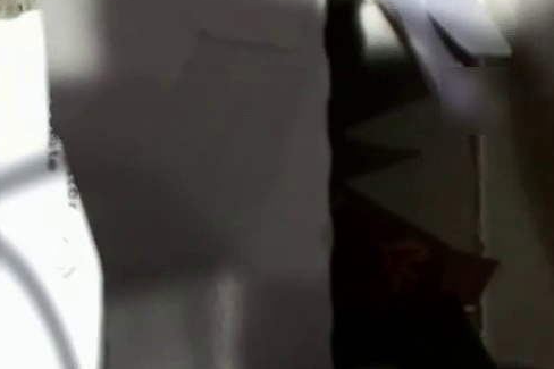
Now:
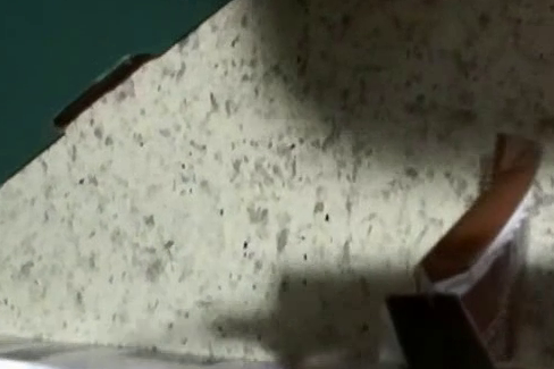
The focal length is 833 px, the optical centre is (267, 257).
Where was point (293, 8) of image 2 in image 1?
out of view
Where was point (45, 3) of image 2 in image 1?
out of view
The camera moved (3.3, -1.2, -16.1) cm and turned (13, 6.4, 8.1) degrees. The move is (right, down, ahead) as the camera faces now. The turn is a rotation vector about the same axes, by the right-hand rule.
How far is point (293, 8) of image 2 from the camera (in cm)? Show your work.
Match in image 1: out of view, so can't triangulate
Depth: about 34.3 cm
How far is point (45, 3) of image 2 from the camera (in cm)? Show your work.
Match in image 1: out of view, so can't triangulate
Depth: about 31.0 cm
